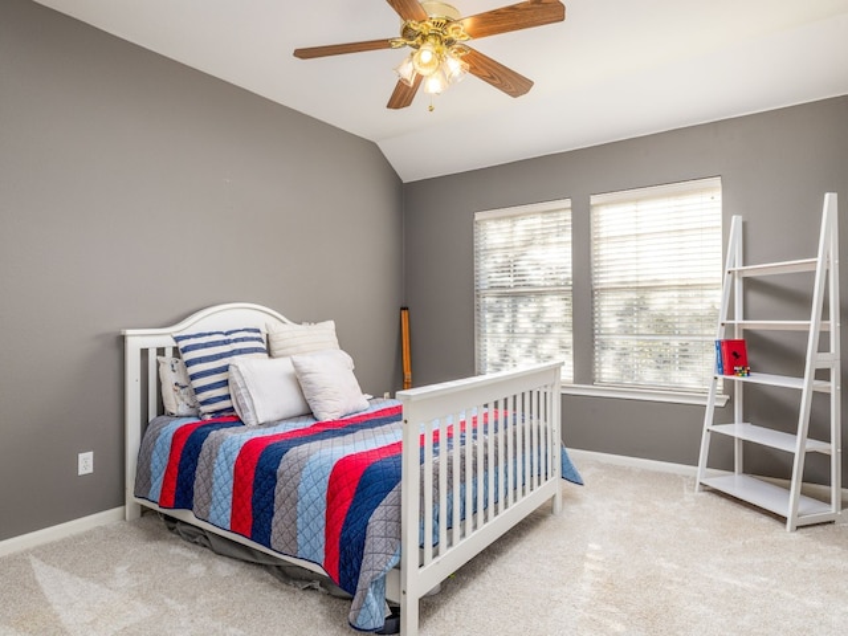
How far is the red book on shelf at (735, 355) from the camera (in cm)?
297.9
